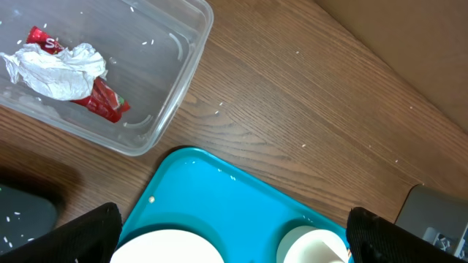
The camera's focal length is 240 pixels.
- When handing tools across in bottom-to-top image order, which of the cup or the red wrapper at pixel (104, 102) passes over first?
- The cup
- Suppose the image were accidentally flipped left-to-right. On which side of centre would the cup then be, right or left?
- Left
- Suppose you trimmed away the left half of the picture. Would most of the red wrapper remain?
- No
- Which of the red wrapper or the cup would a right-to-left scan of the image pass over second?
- The red wrapper
